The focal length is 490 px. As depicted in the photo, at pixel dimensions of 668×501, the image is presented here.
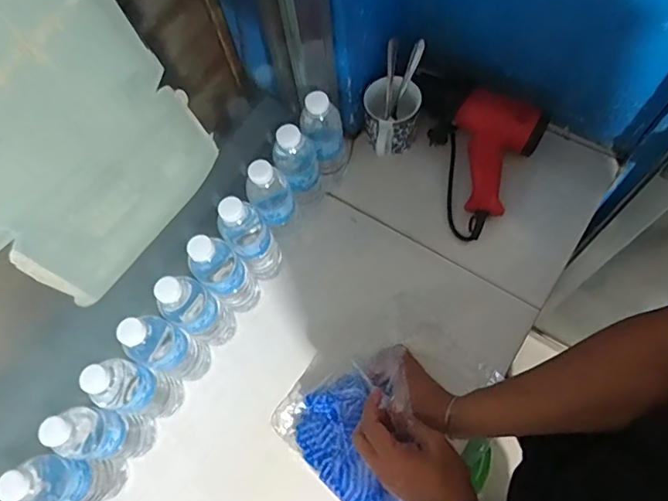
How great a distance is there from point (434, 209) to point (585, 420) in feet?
1.329

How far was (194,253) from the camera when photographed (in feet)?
1.933

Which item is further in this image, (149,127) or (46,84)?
(149,127)

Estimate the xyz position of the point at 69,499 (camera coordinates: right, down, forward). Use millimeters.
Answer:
(-310, 291, 573)

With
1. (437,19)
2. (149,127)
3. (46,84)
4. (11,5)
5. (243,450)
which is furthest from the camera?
(437,19)

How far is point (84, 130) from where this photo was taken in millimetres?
419

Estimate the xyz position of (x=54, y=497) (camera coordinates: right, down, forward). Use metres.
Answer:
(-0.318, 0.281, 0.555)

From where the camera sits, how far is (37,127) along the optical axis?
0.377m

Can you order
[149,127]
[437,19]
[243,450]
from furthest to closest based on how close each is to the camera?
[437,19] → [243,450] → [149,127]

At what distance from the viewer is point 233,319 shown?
767 mm

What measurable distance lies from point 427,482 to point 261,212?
1.254 ft

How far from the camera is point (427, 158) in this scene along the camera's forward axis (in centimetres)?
83.1

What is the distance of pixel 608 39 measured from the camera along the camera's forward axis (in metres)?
0.681

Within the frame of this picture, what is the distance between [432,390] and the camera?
1.986 ft

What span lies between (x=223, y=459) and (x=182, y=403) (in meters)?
0.099

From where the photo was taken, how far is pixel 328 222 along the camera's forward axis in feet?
2.666

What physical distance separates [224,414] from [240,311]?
155 mm

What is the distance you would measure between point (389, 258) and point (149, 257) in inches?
14.17

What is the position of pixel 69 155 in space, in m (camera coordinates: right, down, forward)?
(-0.226, -0.081, 0.418)

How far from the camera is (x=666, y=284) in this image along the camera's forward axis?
1.334m

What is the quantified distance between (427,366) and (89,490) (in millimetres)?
463

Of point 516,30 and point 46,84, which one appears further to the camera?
point 516,30

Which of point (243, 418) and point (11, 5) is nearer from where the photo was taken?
point (11, 5)
